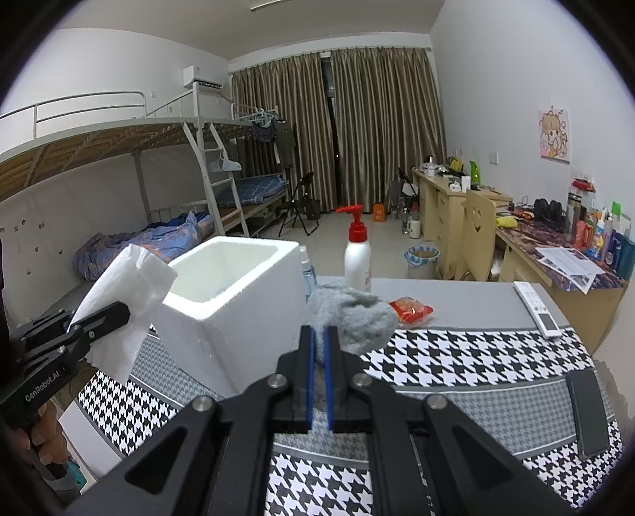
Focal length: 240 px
extra depth of the spot at [426, 91] over the spot at [243, 382]:
8 feet.
depth reading for the spot at [296, 128]:
11 feet.
the spot at [197, 228]/the spot at [310, 204] closer to camera:
The spot at [197, 228].
range to the spot at [414, 361]:
1 foot.
the spot at [190, 237] z distance from camera:
5 feet.
distance between the spot at [426, 91] and the spot at [310, 204]:
8 feet.
